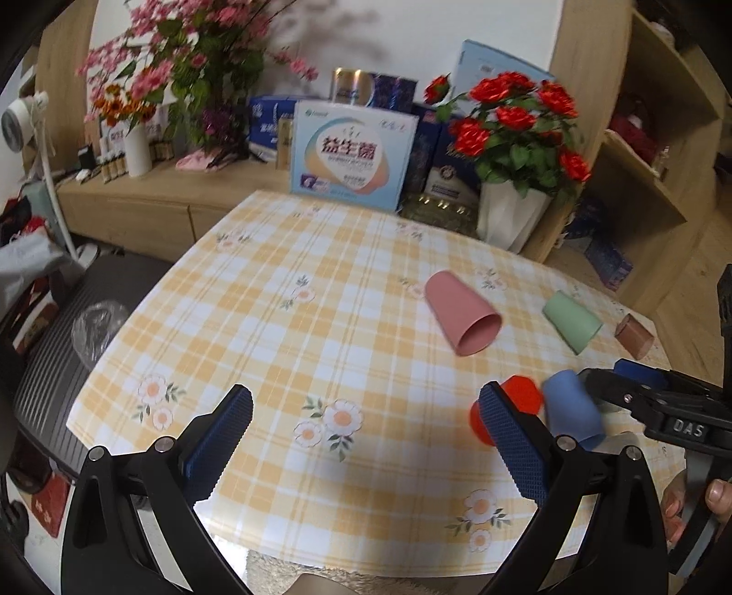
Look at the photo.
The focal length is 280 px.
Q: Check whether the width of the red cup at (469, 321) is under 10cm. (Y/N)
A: Y.
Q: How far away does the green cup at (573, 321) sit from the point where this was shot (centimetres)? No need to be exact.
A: 37cm.
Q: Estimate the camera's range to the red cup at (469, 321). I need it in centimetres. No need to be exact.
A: 30cm.
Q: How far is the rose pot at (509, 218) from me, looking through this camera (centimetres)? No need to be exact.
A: 53cm.
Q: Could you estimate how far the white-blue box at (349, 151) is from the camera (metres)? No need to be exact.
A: 0.57m.
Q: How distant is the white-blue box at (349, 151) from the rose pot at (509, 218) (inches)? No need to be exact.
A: 15in.
